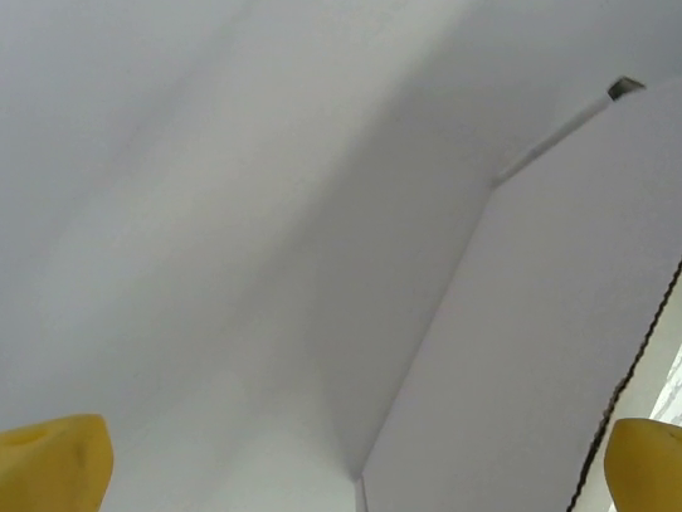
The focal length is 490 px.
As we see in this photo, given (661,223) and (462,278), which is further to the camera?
(462,278)

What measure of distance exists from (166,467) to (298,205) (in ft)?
0.445

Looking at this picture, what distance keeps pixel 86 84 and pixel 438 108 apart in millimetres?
179

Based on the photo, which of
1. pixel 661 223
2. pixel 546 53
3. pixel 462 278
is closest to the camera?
pixel 661 223

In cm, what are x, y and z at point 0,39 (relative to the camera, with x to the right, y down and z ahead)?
(-18.0, -11.4, 26.1)

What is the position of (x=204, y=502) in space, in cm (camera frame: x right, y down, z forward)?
(-6.2, 11.2, 22.3)

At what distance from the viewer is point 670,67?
0.749ft

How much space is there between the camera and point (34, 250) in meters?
0.245

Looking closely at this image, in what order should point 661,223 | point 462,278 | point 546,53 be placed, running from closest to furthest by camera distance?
point 661,223
point 462,278
point 546,53

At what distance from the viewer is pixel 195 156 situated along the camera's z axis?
24.4cm

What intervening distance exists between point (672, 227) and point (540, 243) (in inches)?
2.15

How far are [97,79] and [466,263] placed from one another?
0.206 metres

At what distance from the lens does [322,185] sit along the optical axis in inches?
9.31

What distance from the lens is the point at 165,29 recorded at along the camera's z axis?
25.4 centimetres

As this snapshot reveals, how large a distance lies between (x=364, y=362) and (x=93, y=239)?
145 millimetres

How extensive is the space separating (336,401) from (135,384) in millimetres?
96

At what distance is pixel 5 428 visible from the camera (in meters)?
0.236

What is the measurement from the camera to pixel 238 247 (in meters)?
0.236

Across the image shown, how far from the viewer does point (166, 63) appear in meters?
0.251

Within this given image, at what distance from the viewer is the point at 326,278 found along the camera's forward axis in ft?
0.757

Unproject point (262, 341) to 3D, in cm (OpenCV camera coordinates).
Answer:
(-3.6, 4.0, 23.0)

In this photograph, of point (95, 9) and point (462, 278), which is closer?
point (462, 278)
